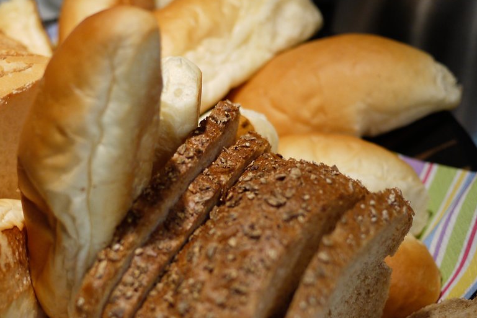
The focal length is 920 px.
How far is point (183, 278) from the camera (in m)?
0.358
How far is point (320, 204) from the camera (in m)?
0.361
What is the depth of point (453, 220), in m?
0.496
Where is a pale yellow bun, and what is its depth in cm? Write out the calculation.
Position in the image: (89, 147)
Edges: (46, 311), (124, 7)
Size in the image = √((124 - 46)² + (311 - 7)²) = 314 px
Physical size ≈ 12.0 cm
Depth = focal length · physical size / size in the image = 920 · 12.0 / 314 = 35.2 cm
